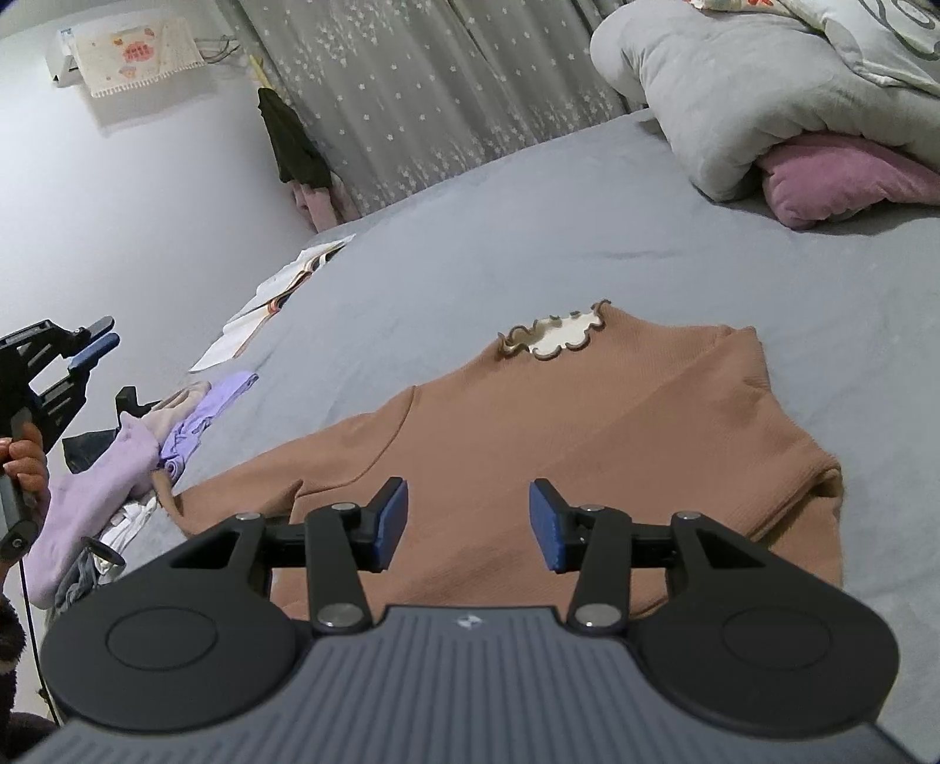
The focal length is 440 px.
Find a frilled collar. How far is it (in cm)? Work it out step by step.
Position in the image: (556, 335)
Opposite edges: (497, 353), (604, 321)
Span in pixels = sqrt((604 - 497)**2 + (353 - 321)**2) = 112 px
Real span ~ 9.2 cm
Distance = focal length * real span / span in pixels = 440 * 9.2 / 112 = 36.1 cm
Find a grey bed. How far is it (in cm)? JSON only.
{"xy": [529, 234], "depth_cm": 60.2}
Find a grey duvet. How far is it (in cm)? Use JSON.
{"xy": [734, 99], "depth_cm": 30.8}
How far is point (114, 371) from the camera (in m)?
1.386
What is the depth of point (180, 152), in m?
1.676
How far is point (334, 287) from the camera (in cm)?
92.2
